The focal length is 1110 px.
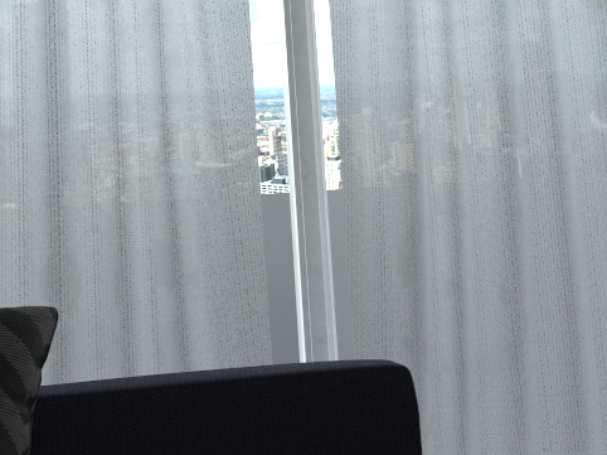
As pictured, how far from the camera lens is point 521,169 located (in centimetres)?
259

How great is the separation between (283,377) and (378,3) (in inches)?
42.3

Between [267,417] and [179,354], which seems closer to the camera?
[267,417]

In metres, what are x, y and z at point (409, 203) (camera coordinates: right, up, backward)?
(0.24, 0.05, -2.51)

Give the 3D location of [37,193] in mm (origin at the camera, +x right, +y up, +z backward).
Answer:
(-586, 79, -2520)

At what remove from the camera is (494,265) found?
2570 millimetres

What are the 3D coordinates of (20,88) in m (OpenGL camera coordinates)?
(-0.64, 0.32, -2.56)

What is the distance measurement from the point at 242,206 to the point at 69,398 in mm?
803

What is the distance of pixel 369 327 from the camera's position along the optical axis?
254 cm

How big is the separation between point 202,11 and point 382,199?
1.98ft

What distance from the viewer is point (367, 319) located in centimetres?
253

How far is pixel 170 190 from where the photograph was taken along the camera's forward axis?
2500mm

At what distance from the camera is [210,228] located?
8.42 feet

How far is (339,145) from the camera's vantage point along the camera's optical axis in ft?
9.08

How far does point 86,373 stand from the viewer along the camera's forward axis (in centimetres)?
251

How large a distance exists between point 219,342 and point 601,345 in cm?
88

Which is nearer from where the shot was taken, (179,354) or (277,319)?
(179,354)

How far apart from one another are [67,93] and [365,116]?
2.21ft

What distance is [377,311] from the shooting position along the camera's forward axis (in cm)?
255

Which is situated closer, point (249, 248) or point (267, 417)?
point (267, 417)

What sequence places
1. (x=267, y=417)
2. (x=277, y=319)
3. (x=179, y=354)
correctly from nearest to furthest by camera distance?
(x=267, y=417), (x=179, y=354), (x=277, y=319)

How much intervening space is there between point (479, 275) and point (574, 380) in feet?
1.04

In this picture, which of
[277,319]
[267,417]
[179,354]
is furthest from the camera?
[277,319]
